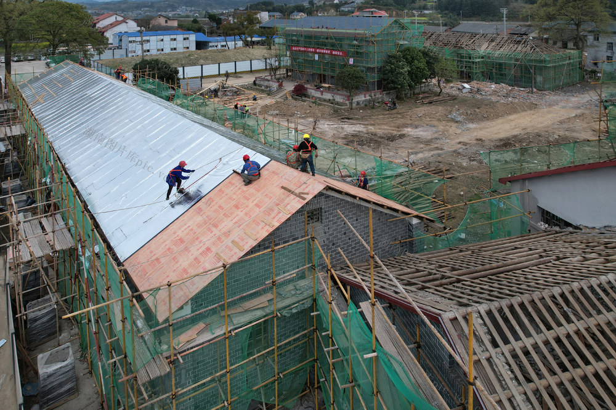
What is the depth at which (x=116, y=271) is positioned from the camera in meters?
11.0

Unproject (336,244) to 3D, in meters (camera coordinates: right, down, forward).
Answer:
(0.76, 1.04, 13.55)

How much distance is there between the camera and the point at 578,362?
24.8ft

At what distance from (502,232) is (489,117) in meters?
28.3

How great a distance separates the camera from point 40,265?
53.9 ft

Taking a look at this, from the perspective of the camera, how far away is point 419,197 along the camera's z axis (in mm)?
20531

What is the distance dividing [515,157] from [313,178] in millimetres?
14439

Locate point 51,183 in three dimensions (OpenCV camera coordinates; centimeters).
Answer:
(-999, -85, 1986)

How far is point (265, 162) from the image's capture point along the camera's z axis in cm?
1461

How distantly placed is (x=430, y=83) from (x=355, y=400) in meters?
48.2

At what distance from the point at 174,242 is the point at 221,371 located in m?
3.50

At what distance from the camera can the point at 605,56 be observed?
5834 cm

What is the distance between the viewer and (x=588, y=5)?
5766 cm

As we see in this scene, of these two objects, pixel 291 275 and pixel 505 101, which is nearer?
pixel 291 275

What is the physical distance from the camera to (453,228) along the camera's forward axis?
21.6 m

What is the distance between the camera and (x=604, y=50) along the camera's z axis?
58.2m

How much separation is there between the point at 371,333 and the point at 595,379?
3581 mm

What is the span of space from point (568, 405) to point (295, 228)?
23.6 ft

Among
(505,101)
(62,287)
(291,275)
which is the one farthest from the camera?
(505,101)

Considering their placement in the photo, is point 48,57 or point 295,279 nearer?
point 295,279

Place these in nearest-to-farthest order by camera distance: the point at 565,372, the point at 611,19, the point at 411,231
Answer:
the point at 565,372
the point at 411,231
the point at 611,19

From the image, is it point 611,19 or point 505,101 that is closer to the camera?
point 505,101

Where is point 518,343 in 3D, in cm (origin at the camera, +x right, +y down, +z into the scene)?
(323, 213, 784)
